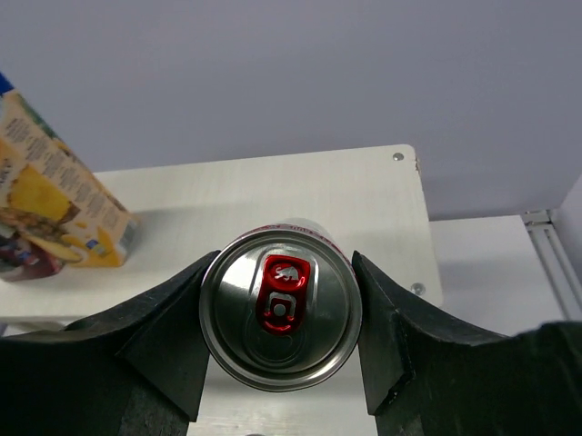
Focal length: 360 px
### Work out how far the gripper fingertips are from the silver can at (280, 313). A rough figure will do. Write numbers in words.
thirty-seven millimetres

